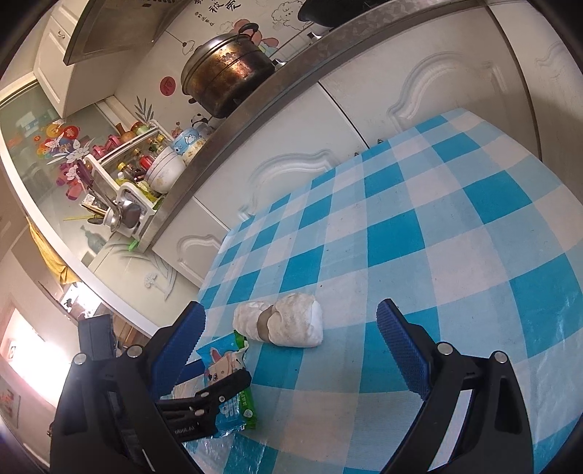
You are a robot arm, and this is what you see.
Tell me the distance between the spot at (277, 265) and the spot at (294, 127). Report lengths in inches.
10.2
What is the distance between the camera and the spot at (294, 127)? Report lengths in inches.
15.1
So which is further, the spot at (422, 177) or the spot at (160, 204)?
spot at (160, 204)
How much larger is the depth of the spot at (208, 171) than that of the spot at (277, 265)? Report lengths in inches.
6.5
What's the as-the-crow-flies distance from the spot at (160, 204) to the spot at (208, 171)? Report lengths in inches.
8.5
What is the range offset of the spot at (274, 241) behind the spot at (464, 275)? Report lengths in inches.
9.6
